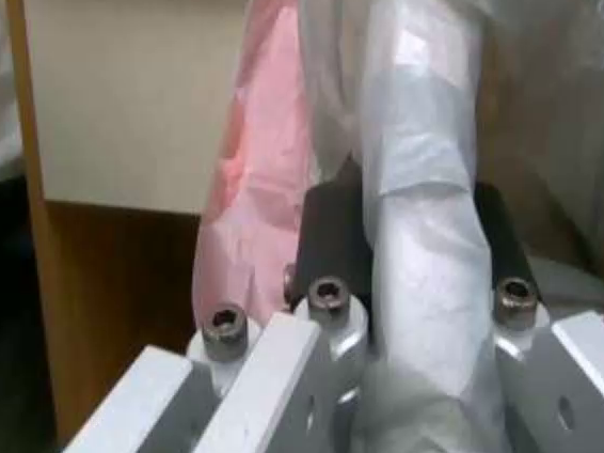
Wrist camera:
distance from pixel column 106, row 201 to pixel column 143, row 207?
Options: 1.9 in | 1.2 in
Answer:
1.2 in
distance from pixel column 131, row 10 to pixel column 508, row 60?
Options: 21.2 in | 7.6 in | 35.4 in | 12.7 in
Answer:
12.7 in
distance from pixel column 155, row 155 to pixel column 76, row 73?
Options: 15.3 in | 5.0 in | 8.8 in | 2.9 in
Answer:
2.9 in
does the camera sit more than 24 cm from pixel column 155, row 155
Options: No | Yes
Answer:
Yes
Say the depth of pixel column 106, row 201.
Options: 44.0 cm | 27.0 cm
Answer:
44.0 cm
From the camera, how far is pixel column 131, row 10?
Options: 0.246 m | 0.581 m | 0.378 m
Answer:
0.378 m
